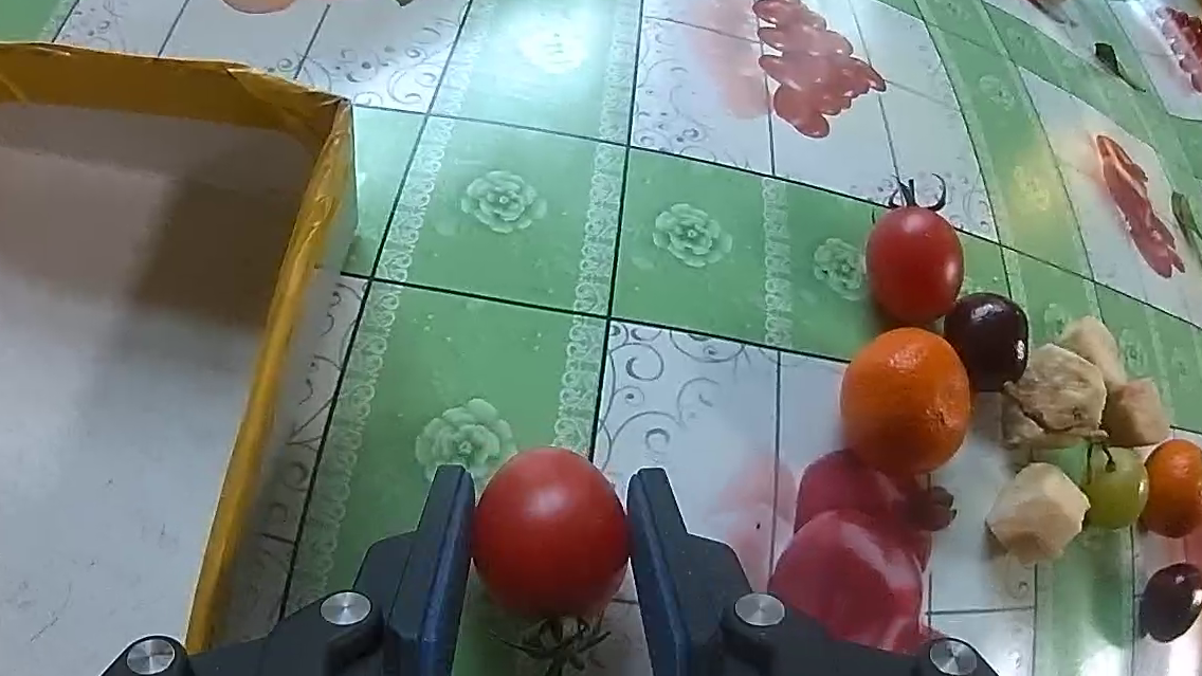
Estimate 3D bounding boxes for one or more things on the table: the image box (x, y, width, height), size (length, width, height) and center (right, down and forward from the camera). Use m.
1. orange fruit: [839, 327, 133, 150], [0.033, 0.030, 0.030], [0.074, 0.019, 0.152] m

